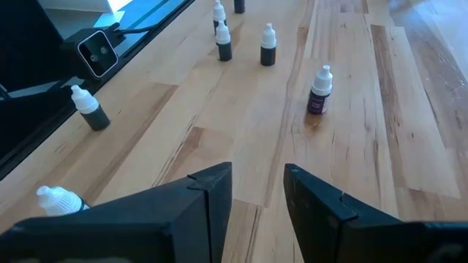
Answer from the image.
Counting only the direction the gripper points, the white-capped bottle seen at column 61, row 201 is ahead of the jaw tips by 23 millimeters.
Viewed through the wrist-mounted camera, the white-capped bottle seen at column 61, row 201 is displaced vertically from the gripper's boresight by 33 millimeters down.
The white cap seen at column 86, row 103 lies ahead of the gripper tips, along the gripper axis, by 115 millimeters.
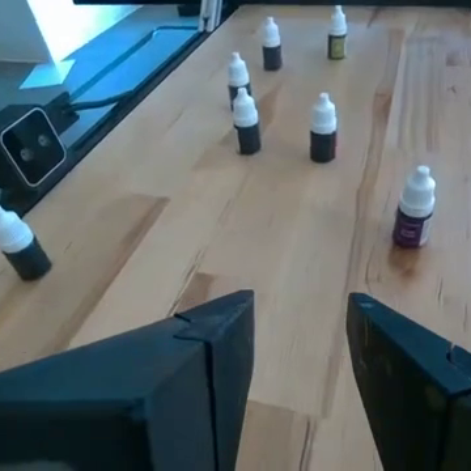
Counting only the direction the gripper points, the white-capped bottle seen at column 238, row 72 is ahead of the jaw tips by 280 millimeters.
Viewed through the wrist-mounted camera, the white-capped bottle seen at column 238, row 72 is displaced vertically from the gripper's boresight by 60 millimeters up.
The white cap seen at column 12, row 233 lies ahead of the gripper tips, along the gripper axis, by 115 millimeters.
